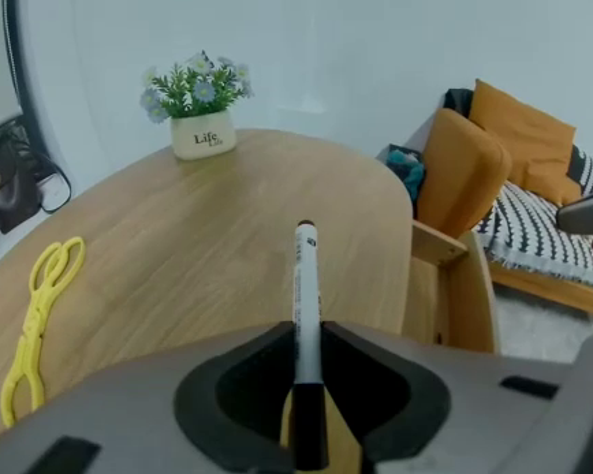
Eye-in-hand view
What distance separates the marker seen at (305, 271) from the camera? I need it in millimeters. 126
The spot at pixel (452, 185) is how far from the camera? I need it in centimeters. 47.6
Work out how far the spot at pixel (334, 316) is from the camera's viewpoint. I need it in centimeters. 16.3
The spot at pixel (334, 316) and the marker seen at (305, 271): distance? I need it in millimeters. 63
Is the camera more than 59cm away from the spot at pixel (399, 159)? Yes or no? yes
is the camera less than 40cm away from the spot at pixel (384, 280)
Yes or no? yes
